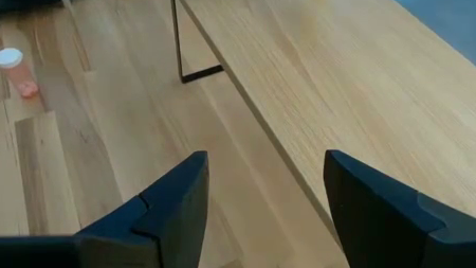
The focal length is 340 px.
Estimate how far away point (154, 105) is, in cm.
42.8
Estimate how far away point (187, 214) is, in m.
0.076
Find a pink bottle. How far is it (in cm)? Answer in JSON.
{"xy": [7, 58], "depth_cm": 38.2}
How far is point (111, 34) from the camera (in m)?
0.504
